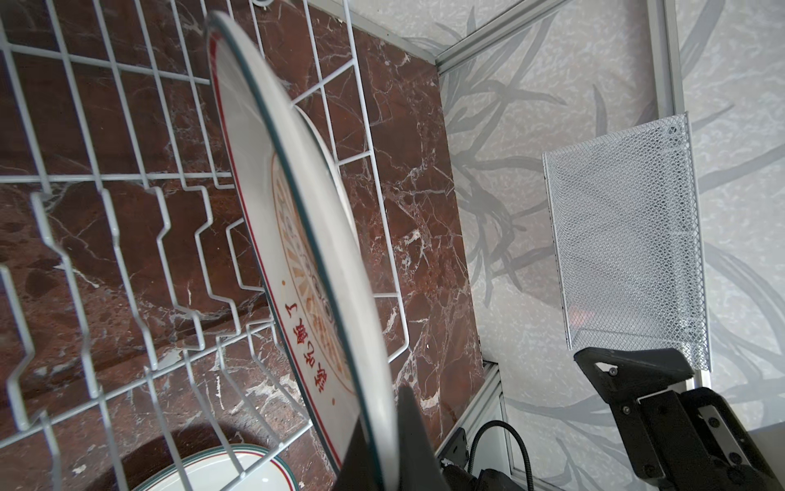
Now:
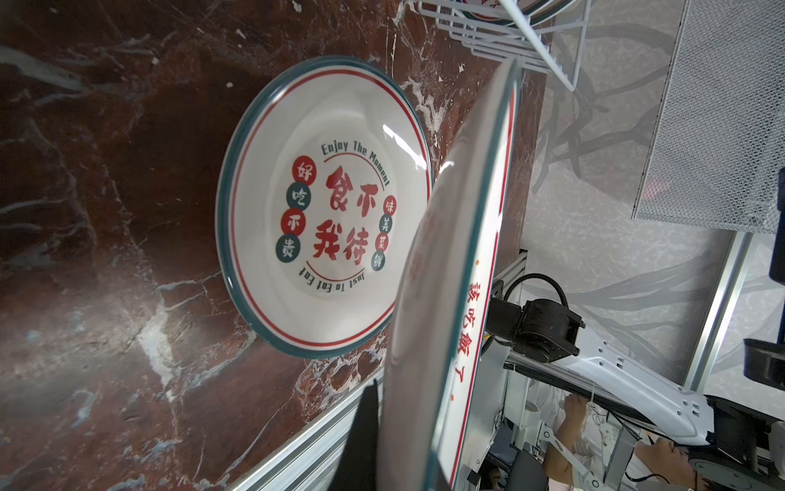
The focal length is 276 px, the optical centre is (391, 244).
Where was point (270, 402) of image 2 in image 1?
out of view
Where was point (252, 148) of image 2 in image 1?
out of view
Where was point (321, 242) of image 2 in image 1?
out of view
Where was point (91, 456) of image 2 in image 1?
out of view
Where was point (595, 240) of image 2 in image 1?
[556, 351]
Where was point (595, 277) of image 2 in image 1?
[569, 390]
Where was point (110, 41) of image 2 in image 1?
out of view
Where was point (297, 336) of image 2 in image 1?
out of view
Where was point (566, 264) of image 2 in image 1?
[537, 376]
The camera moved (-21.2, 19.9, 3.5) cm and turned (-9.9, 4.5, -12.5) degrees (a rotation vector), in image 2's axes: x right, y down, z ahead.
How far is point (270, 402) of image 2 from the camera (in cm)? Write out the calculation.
Match in image 1: out of view, so can't triangulate
Depth by eye ≈ 20.4 cm
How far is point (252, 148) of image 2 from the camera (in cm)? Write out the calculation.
Match in image 1: out of view, so can't triangulate
Depth by eye ≈ 14.0 cm
